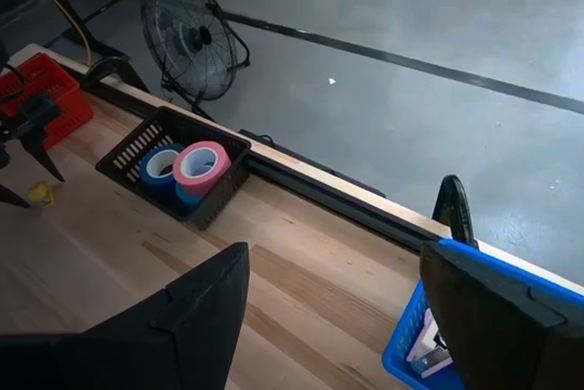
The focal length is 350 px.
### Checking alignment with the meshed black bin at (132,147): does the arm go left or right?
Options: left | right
left

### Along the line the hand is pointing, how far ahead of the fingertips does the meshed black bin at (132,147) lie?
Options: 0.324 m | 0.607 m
0.324 m

